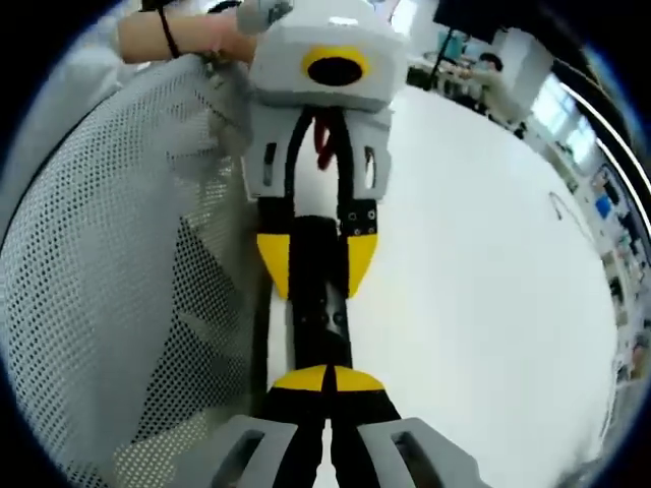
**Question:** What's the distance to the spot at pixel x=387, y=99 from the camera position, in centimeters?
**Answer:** 8.2 cm.

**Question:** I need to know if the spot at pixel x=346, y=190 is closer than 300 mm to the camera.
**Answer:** Yep.

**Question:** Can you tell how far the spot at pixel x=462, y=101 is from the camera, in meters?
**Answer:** 1.388 m.

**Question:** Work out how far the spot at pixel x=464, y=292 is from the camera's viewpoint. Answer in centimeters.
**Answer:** 17.0 cm.

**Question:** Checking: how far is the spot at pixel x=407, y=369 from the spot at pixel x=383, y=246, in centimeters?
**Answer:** 10.4 cm.

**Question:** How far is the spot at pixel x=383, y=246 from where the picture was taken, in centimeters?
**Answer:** 18.3 cm.

